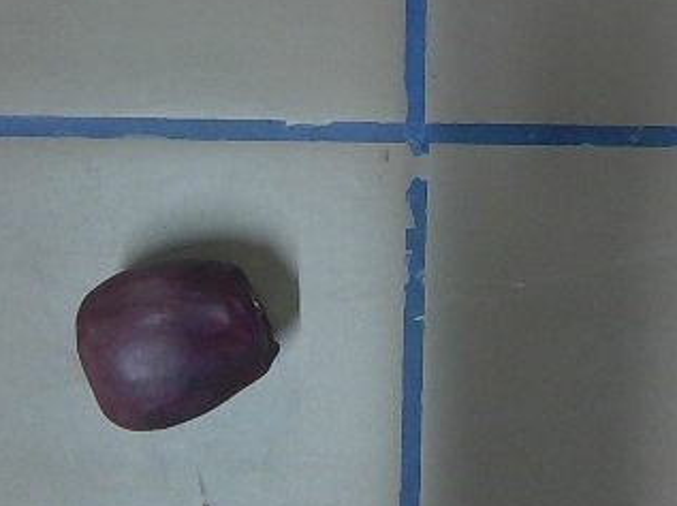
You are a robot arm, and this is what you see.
The distance between the lens and the purple apple at column 176, row 344 is 445 mm.
Pixel column 182, row 489 is at a depth of 515 mm.
The real-world distance between pixel column 182, row 489 and the purple apple at column 176, row 344 is approximately 106 mm.
The distance separating pixel column 449, row 129 and pixel column 351, row 129 is roughly 47 mm.
The camera sees pixel column 208, row 54 at a depth of 470 mm.
The photo places pixel column 50, row 253 at a depth of 495 mm.
